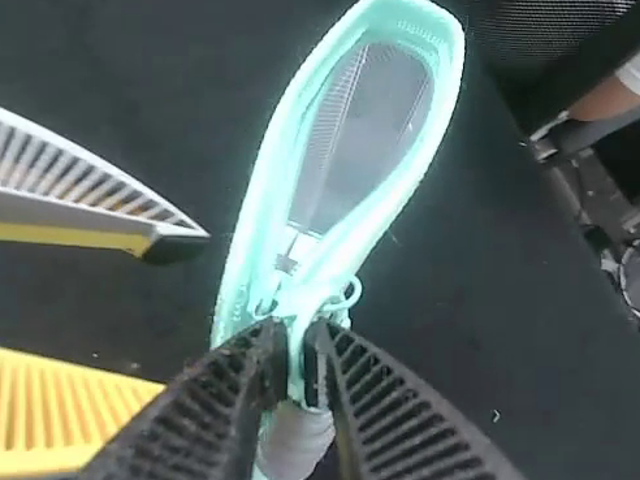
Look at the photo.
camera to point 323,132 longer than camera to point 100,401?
Yes
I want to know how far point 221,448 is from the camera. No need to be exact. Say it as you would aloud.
Nine centimetres
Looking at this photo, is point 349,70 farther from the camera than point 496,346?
No
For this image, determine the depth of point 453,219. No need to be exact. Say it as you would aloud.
Forty-three centimetres
